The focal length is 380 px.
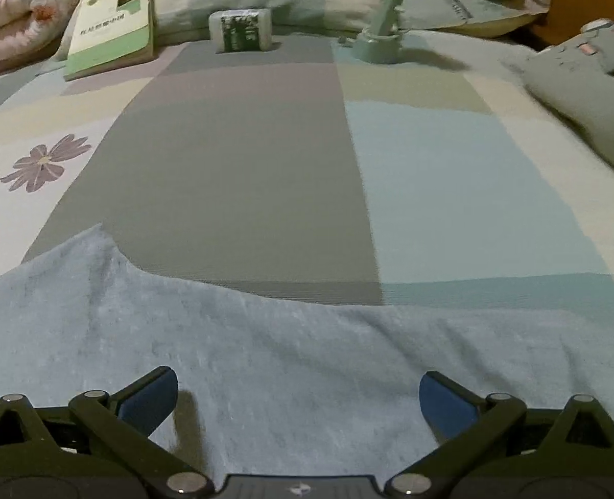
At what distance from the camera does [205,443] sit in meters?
0.14

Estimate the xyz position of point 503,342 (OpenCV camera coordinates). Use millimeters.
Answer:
(89, 40, 151)

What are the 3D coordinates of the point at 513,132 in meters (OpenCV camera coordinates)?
(0.220, -0.131, 0.353)

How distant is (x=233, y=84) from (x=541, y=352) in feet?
1.51

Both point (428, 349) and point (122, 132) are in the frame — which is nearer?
point (428, 349)

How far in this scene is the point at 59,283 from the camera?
8.29 inches

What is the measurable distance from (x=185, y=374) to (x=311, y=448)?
0.230 feet

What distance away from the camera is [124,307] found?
0.20m

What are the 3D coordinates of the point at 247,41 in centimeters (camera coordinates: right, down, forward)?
(-9.6, -34.5, 55.5)

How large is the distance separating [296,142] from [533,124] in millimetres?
278

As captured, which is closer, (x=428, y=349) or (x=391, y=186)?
(x=428, y=349)

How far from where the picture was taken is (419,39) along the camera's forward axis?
60.7 centimetres

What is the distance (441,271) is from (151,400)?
0.567ft

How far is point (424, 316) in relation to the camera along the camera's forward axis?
17.0 cm

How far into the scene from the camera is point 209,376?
167mm

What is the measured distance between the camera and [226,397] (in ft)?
0.52

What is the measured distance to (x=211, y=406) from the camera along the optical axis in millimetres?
156

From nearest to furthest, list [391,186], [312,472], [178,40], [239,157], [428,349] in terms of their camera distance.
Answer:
[312,472]
[428,349]
[391,186]
[239,157]
[178,40]

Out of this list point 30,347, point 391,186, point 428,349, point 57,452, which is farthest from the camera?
point 391,186

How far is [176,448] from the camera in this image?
0.466 ft

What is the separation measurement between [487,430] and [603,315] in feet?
0.62

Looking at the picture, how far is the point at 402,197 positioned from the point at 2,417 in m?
0.26

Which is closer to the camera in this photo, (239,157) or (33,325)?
(33,325)
